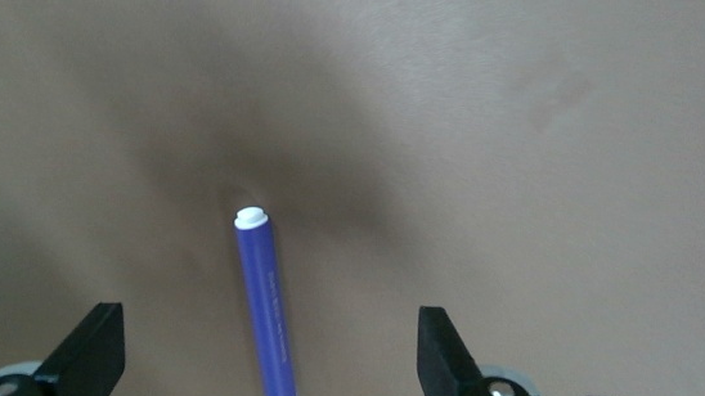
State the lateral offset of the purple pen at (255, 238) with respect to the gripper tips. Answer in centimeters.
Left: 1.1 centimeters.
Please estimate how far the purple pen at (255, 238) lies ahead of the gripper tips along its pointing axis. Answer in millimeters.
59 millimeters.
